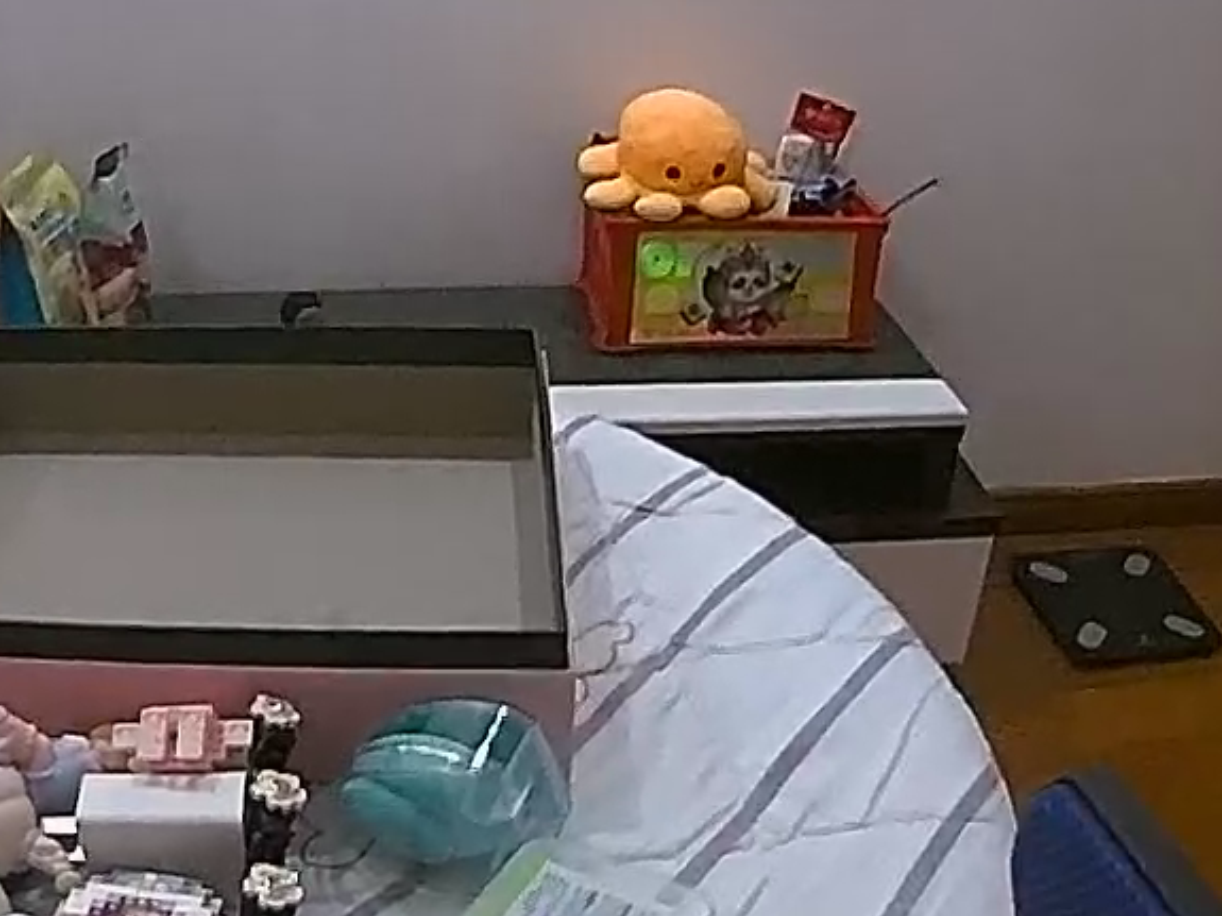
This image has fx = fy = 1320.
would the orange plush located at (x=676, y=156) be more than 9.6 cm across
Return a boolean. -> true
distance from camera to the pink box located at (x=75, y=530)? Measure in centimeters. Roughly is fine. -> ~53 cm
